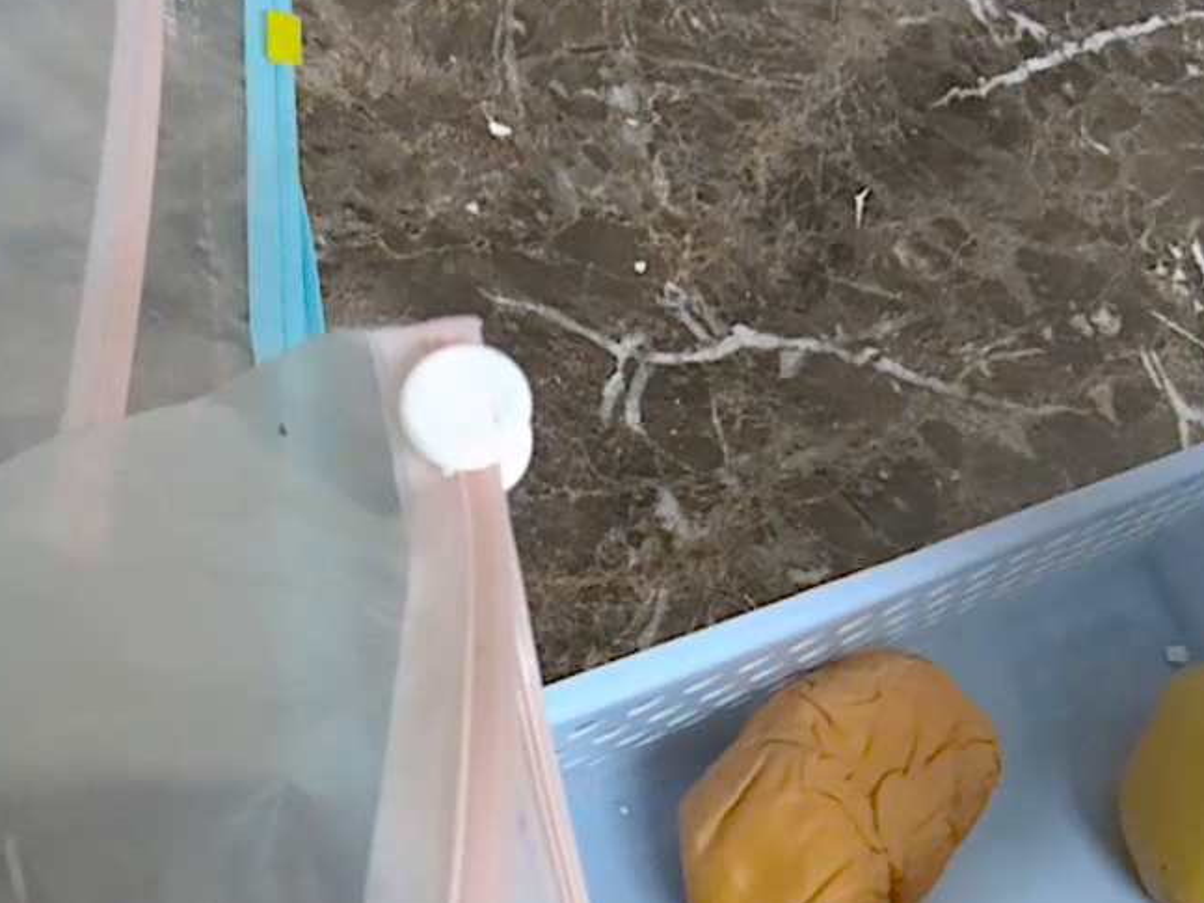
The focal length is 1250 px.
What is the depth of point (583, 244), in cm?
37.2
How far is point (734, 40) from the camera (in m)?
0.43
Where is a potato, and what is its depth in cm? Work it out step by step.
Position in the image: (840, 797)
Endpoints: (737, 738), (924, 898)
Size in the image = sqrt((924 - 737)**2 + (898 - 738)**2) = 246 px
Real size ~ 5.2 cm
Distance = focal length * real size / size in the image = 1250 * 5.2 / 246 = 26.4 cm
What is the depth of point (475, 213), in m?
0.36
